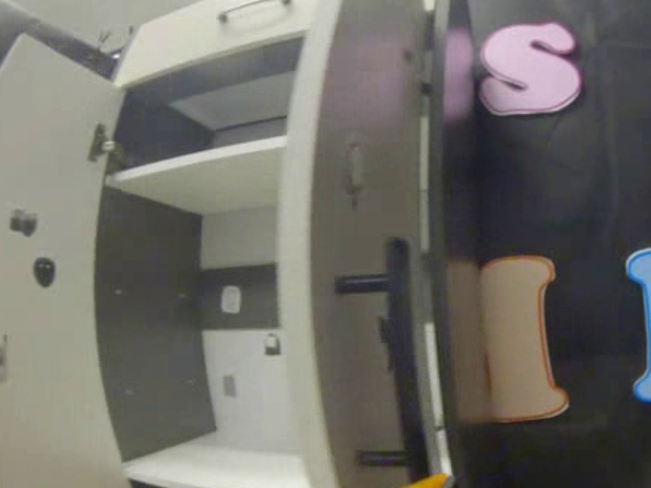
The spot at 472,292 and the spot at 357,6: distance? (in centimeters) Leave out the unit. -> 47
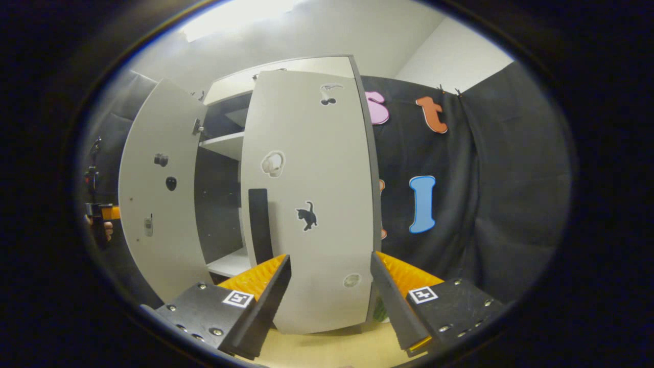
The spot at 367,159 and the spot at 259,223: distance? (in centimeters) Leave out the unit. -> 25
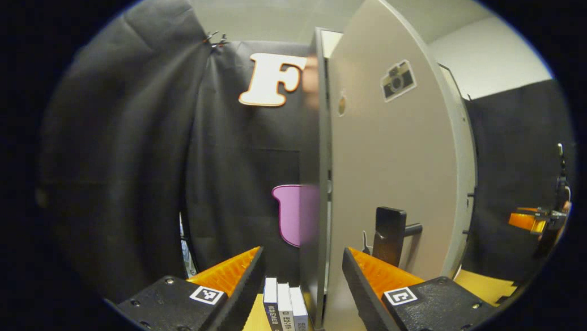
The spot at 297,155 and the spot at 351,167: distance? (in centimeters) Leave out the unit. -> 42
